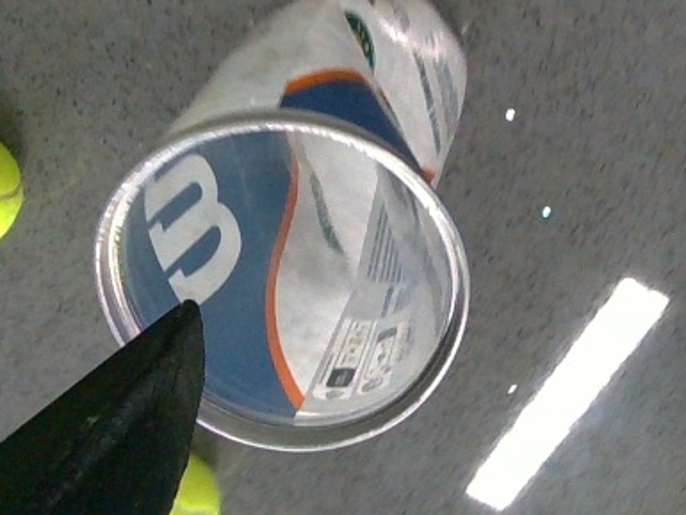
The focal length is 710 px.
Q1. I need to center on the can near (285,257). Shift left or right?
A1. left

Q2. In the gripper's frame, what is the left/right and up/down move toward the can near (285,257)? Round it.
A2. left by 2 inches, then down by 1 inch

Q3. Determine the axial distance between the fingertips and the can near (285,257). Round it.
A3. about 2 inches

